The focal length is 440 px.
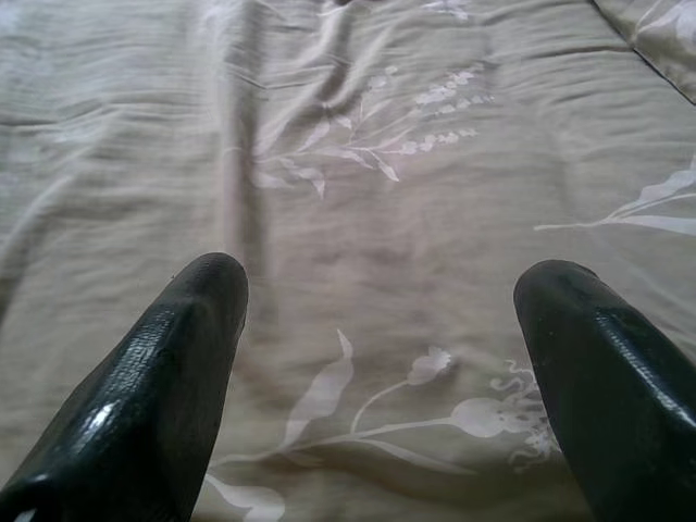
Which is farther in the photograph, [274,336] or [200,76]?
[200,76]

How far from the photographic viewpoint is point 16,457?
0.227m

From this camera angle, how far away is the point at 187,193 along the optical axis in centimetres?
31.4

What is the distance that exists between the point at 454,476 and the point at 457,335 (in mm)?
73

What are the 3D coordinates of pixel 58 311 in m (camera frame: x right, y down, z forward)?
(-0.178, 0.031, 0.269)

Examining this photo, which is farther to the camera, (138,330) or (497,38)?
(497,38)

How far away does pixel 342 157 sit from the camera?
328 millimetres

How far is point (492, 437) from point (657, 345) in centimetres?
17.8

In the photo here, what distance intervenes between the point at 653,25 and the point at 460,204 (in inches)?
8.93

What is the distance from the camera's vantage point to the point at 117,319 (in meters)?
0.264

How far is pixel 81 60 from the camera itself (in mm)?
406

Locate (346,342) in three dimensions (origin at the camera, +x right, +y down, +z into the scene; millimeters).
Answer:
(0, 46, 247)

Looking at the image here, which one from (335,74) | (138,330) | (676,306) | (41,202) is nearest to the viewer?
(138,330)

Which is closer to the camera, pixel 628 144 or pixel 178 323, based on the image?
pixel 178 323

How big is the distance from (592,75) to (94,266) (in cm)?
41.0

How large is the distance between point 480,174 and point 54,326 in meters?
0.294

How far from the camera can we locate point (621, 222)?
0.914 ft

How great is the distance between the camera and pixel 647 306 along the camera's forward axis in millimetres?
246

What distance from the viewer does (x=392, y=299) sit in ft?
0.851

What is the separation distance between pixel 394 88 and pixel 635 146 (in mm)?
190

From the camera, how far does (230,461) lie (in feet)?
0.733

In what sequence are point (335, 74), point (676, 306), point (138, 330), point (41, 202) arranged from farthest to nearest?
point (335, 74) → point (41, 202) → point (676, 306) → point (138, 330)

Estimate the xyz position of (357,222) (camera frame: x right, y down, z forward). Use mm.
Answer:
(7, -26, 293)
